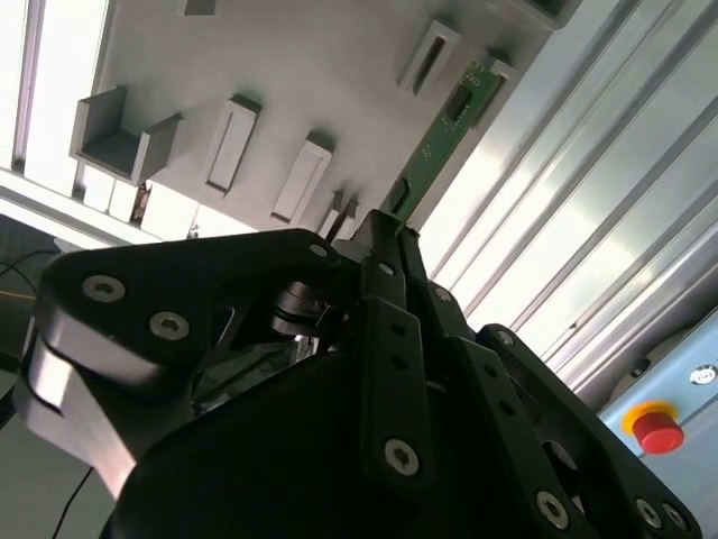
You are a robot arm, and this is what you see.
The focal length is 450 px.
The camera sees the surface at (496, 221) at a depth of 11.5 inches.
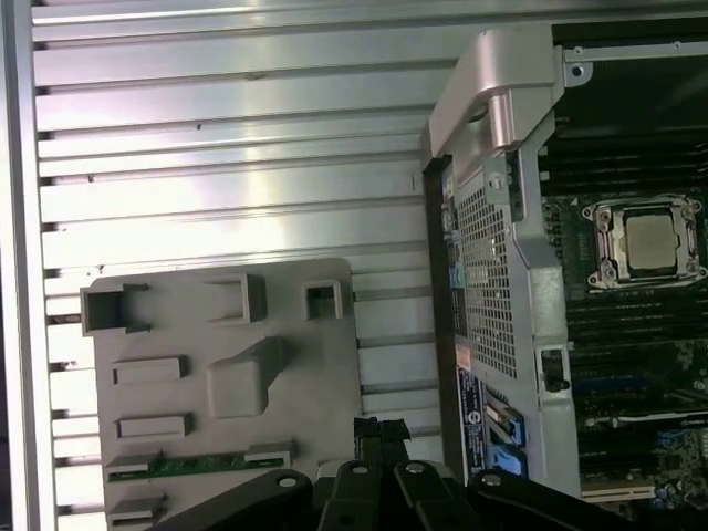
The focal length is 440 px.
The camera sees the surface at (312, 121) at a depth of 14.9 inches.
